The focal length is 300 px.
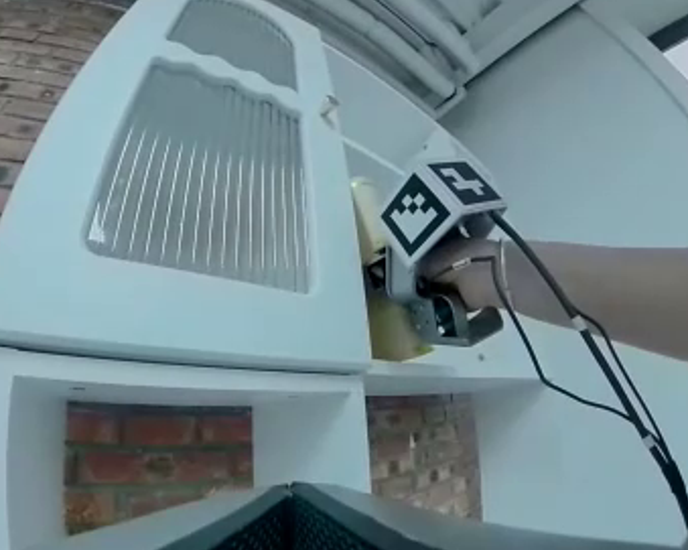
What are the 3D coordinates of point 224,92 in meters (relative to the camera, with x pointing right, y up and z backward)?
(-0.126, 0.209, -0.311)

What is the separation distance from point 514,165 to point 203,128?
1.33 meters

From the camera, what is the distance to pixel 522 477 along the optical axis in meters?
0.68

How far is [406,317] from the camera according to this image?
0.32 metres

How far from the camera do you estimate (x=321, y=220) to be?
0.30m

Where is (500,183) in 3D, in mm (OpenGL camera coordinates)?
(667, 401, -1278)

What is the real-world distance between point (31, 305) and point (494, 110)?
1.73m

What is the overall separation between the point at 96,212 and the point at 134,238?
0.03 meters

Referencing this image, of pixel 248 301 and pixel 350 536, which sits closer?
pixel 350 536

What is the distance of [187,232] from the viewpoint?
21.6cm

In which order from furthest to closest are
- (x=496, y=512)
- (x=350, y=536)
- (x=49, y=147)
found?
(x=496, y=512)
(x=49, y=147)
(x=350, y=536)

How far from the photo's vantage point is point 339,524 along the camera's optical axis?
0.07 m

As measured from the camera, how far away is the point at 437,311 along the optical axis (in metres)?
0.27

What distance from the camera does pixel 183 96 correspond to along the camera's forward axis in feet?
0.89

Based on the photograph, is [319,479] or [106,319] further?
[319,479]

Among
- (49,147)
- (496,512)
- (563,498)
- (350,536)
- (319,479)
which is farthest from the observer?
(496,512)

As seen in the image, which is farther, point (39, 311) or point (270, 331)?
point (270, 331)

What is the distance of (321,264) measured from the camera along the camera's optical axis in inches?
11.05

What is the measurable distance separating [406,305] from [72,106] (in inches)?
13.89

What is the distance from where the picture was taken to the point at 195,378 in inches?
7.08

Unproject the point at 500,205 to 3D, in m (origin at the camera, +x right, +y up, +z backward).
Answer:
(0.129, 0.059, -0.249)

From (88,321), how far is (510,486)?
0.99m

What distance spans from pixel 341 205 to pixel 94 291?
0.25 metres
